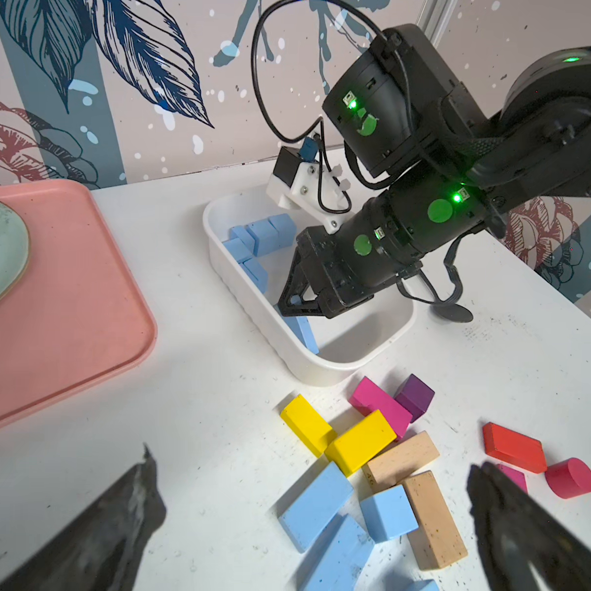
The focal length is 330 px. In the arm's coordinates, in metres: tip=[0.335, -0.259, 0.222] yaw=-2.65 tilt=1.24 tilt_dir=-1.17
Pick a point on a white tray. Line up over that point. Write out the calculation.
White tray: at (360, 333)
Going straight down, the gripper lands at: (237, 567)
Gap right in the image ≈ 0.116 m
Gap up in the image ≈ 0.212 m
Image right, in the arm's axes = (cos(yaw), sin(yaw)) = (cos(-2.65), sin(-2.65)) = (-0.882, -0.472)
Image up, in the arm's axes = (-sin(yaw), cos(yaw)) = (0.472, -0.882)
Move = gap right × image right + gap up × image up = 0.116 × (-0.882, -0.472) + 0.212 × (0.472, -0.882) = (-0.002, -0.242) m
Target = tip + move = (0.335, -0.259) + (-0.002, -0.242) = (0.333, -0.501) m
Length of the move = √((-0.002)² + (-0.242)²) = 0.242 m
Lined up before the move (within 0.02 m)? 0.242 ≥ 0.02, so no
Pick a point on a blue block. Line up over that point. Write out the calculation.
Blue block: at (308, 515)
Going straight down, the gripper lands at: (237, 567)
Gap right in the image ≈ 0.049 m
Gap up in the image ≈ 0.030 m
Image right, in the arm's axes = (cos(yaw), sin(yaw)) = (cos(-2.65), sin(-2.65)) = (-0.882, -0.472)
Image up, in the arm's axes = (-sin(yaw), cos(yaw)) = (0.472, -0.882)
Move = gap right × image right + gap up × image up = 0.049 × (-0.882, -0.472) + 0.030 × (0.472, -0.882) = (-0.029, -0.050) m
Target = tip + move = (0.335, -0.259) + (-0.029, -0.050) = (0.306, -0.309) m
Length of the move = √((-0.029)² + (-0.050)²) = 0.058 m
Lined up before the move (within 0.02 m)? 0.058 ≥ 0.02, so no
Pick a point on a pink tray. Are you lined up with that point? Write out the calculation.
Pink tray: at (68, 331)
Going straight down, the gripper lands at: (237, 567)
Gap right in the image ≈ -0.181 m
Gap up in the image ≈ 0.158 m
Image right, in the arm's axes = (cos(yaw), sin(yaw)) = (cos(-2.65), sin(-2.65)) = (-0.882, -0.472)
Image up, in the arm's axes = (-sin(yaw), cos(yaw)) = (0.472, -0.882)
Move = gap right × image right + gap up × image up = -0.181 × (-0.882, -0.472) + 0.158 × (0.472, -0.882) = (0.234, -0.054) m
Target = tip + move = (0.335, -0.259) + (0.234, -0.054) = (0.569, -0.313) m
Length of the move = √(0.234² + (-0.054)²) = 0.240 m
Lined up (within 0.02 m)? 0.240 ≥ 0.02, so no
